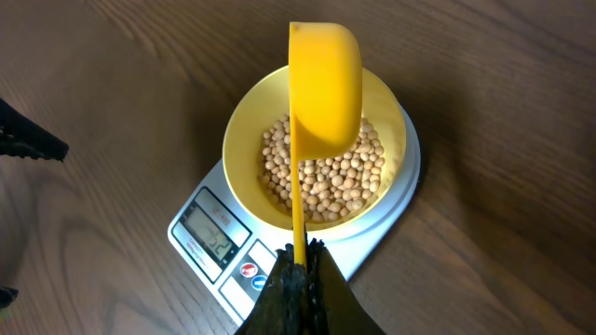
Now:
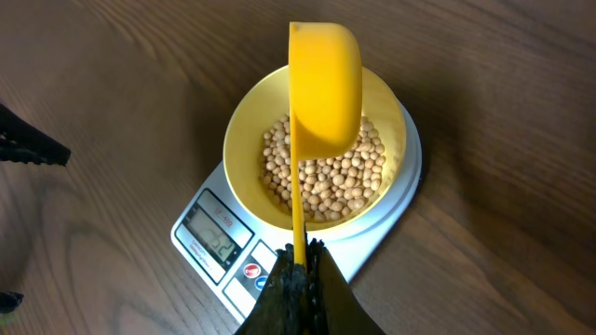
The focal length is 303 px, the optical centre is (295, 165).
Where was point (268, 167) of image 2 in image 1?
[267, 166]
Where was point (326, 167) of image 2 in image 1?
[325, 167]
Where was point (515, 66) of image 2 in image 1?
[514, 71]
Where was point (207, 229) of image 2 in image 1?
[204, 227]
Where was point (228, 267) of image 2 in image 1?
[225, 266]
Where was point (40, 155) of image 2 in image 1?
[37, 150]
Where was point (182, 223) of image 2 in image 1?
[179, 221]
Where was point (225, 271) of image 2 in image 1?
[222, 269]
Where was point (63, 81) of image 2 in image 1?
[62, 76]
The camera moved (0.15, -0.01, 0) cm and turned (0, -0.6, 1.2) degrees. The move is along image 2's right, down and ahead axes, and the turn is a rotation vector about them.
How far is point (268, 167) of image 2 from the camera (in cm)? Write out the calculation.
Match in image 1: (267, 166)
Lens distortion: small
Without the rotation = (267, 166) rotated by (0, 0.6, -1.2) degrees = (270, 167)
Disparity in x = 270 - 268 = 2 px, too small to triangulate
Estimated depth: about 22.8 cm
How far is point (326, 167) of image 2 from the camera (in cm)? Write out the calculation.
Match in image 1: (325, 167)
Lens distortion: small
Without the rotation = (325, 167) rotated by (0, 0.6, -1.2) degrees = (328, 166)
Disparity in x = 328 - 326 = 2 px, too small to triangulate
Estimated depth: about 21.9 cm
